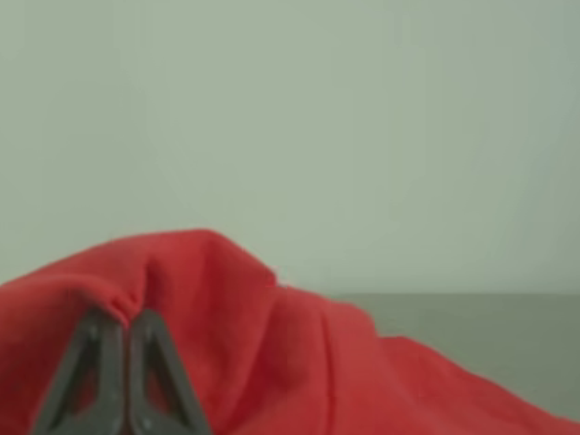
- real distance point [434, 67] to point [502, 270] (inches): 16.5
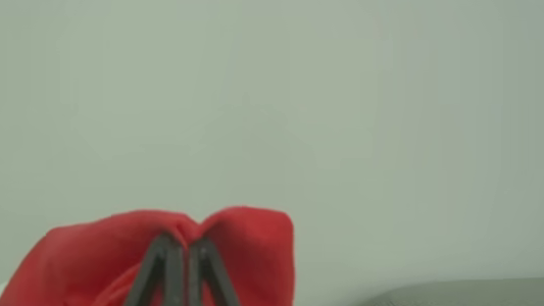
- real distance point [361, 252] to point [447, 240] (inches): 6.5
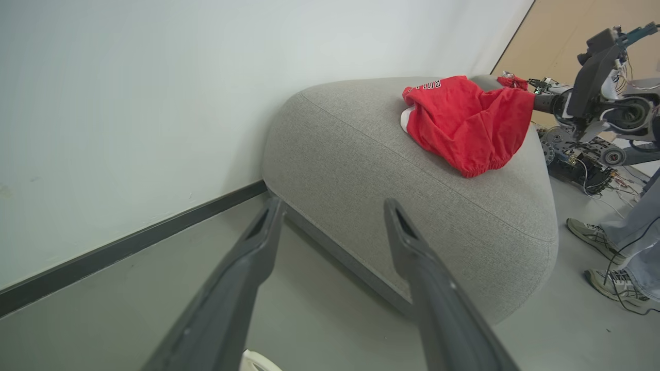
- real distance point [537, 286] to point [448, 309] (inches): 16.7
